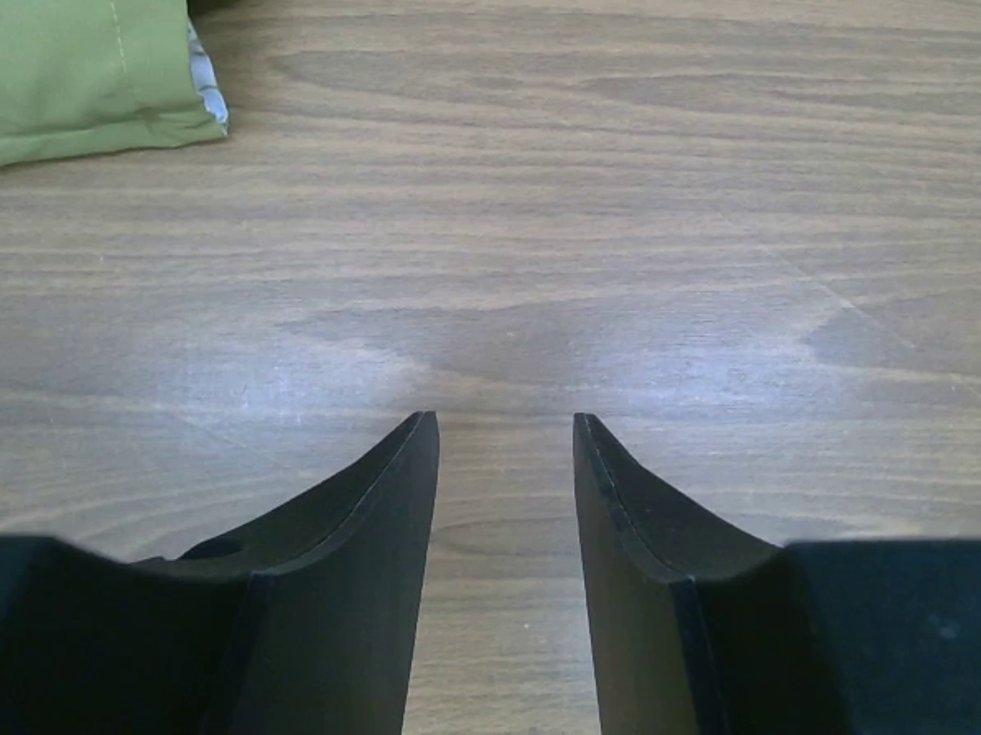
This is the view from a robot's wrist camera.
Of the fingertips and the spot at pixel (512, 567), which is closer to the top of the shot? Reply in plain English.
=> The fingertips are closer to the top edge than the spot at pixel (512, 567).
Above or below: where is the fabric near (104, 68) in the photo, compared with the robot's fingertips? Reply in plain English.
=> The fabric near (104, 68) appears above the robot's fingertips in the photo.
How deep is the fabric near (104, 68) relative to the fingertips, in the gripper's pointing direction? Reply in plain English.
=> Close to 10.2 cm.
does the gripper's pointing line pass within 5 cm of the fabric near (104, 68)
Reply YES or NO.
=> NO
